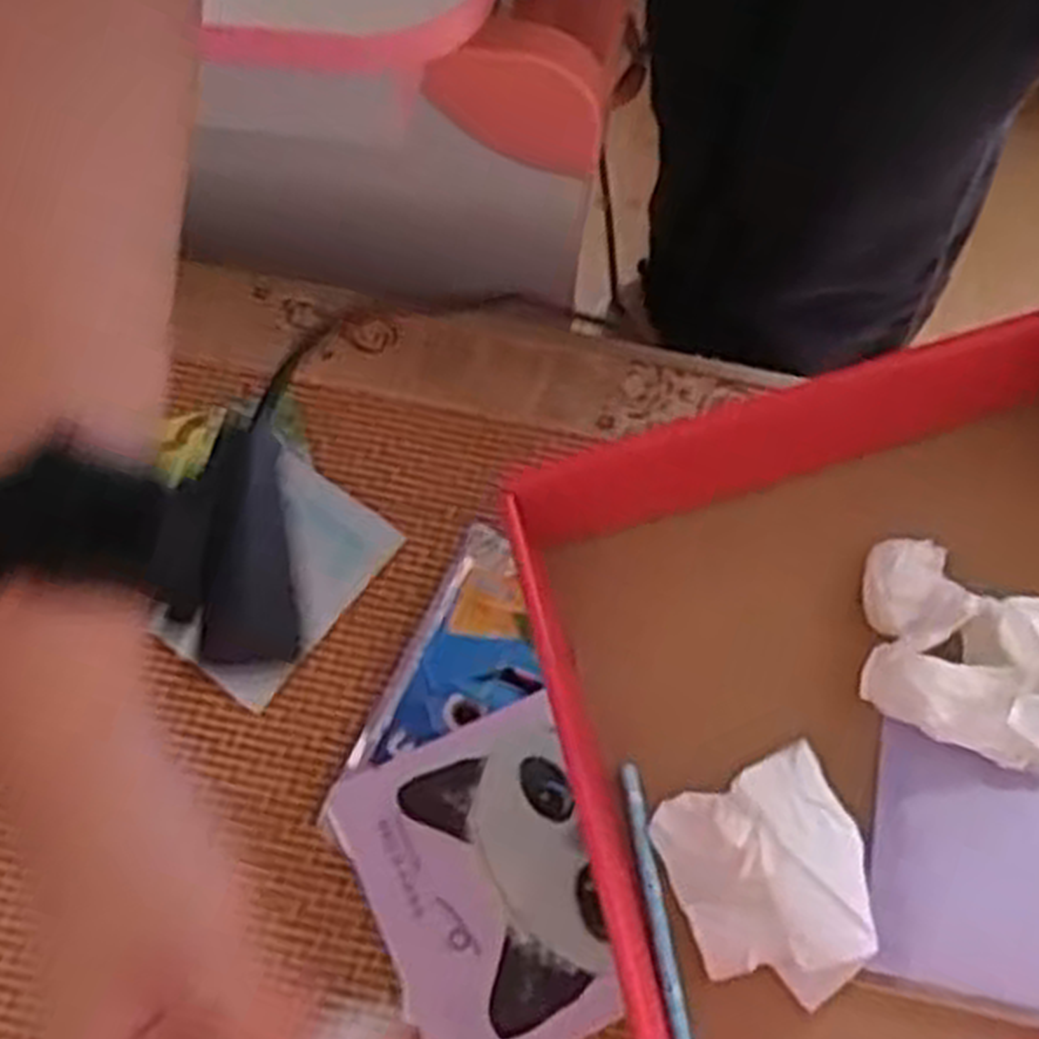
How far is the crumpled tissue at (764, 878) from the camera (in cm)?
37.0
